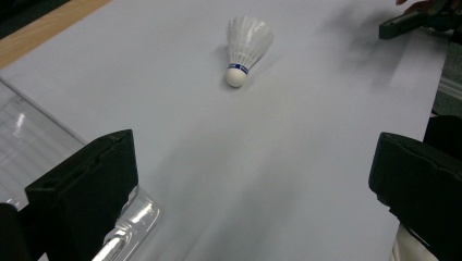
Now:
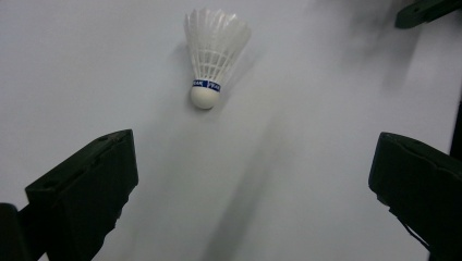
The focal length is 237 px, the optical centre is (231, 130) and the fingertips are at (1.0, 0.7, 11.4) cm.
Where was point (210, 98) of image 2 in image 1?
[240, 78]
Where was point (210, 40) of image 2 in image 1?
[245, 37]
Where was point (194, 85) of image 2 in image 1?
[229, 67]
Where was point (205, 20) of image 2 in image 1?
[243, 23]
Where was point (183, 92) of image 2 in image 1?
[219, 76]
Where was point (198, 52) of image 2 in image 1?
[235, 45]
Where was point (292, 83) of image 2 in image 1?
[302, 78]
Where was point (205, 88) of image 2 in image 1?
[237, 69]
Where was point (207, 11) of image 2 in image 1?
[245, 17]
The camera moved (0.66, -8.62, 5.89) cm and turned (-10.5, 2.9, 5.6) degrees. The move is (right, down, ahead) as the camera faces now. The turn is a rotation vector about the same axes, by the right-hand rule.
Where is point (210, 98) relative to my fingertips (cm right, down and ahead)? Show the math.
In image 1: (240, 78)
Lens distortion: small
With the camera's turn undone = (240, 78) rotated by (10.5, -2.9, -5.6) degrees = (221, 30)
Parallax in y = 30 - 98 = -68 px
Pixels from centre = 30 - 130 = -100 px
Depth = (focal length * move down - pixels from centre * move ahead) / parallax = (237 * (-8.62) - (-100) * 5.89) / (-68) = (-2042.94 - (-589)) / (-68) = -1453.94 / (-68) = 21.4 cm
Right of the camera = (x - centre x) * depth / focal length = (210 - 231) * 21.4 / 237 = -1.9 cm
Down from the camera = (y - centre y) * depth / focal length = (98 - 130) * 21.4 / 237 = -2.9 cm
Offset = (right, down, depth) - fingertips = (-1.9, -2.9, 21.4) - (1.0, 0.7, 11.4) = (-2.9, -3.6, 10.0) cm
Between the fingers? no
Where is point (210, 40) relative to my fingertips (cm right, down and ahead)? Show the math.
In image 1: (245, 37)
Lens distortion: small
With the camera's turn undone = (245, 37) rotated by (10.5, -2.9, -5.6) degrees = (221, -18)
Parallax in y = -18 - 40 = -58 px
Pixels from centre = -18 - 130 = -148 px
Depth = (focal length * move down - pixels from centre * move ahead) / parallax = (237 * (-8.62) - (-148) * 5.89) / (-58) = (-2042.94 - (-871.72)) / (-58) = -1171.22 / (-58) = 20.2 cm
Right of the camera = (x - centre x) * depth / focal length = (210 - 231) * 20.2 / 237 = -1.8 cm
Down from the camera = (y - centre y) * depth / focal length = (40 - 130) * 20.2 / 237 = -7.7 cm
Offset = (right, down, depth) - fingertips = (-1.8, -7.7, 20.2) - (1.0, 0.7, 11.4) = (-2.8, -8.4, 8.8) cm
Between the fingers? no
